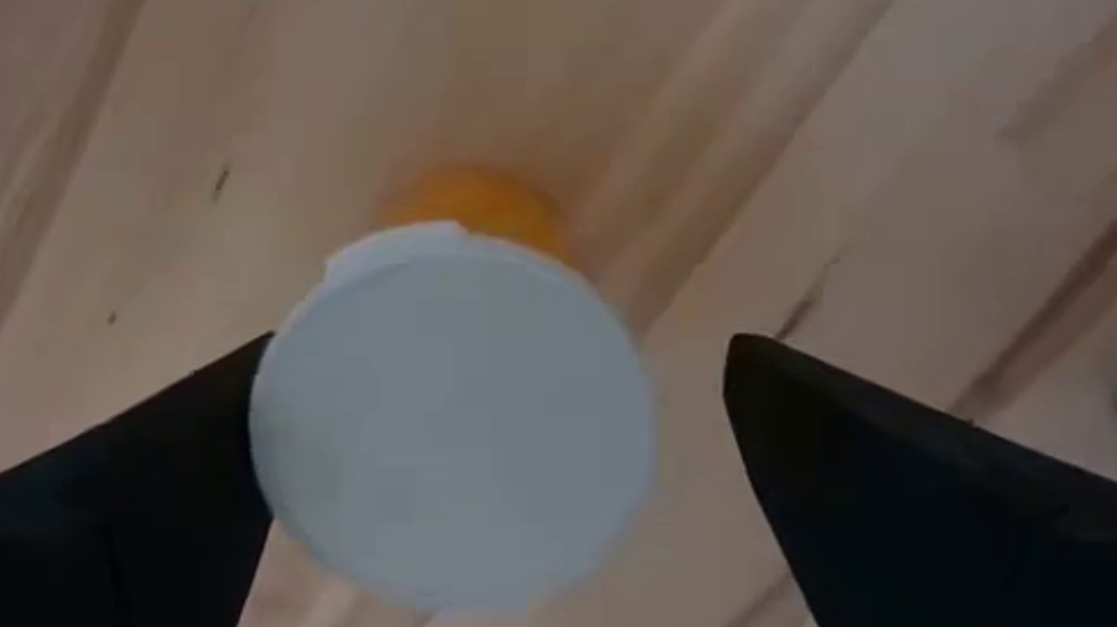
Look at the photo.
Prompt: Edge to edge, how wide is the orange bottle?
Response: 4.3 cm

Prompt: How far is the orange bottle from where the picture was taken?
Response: 7.9 cm

